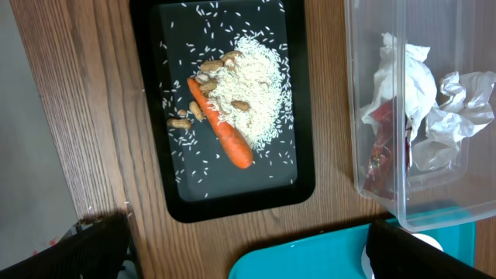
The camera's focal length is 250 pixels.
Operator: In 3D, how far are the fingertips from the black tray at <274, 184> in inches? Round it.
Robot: 10
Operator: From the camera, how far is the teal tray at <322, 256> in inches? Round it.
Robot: 15
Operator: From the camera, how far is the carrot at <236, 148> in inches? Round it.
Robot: 12
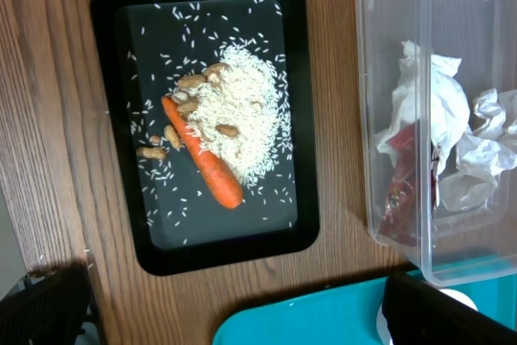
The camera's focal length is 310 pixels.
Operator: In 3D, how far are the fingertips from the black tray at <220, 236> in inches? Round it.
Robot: 10
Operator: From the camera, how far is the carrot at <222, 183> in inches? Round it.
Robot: 12
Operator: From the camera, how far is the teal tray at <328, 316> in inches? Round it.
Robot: 15
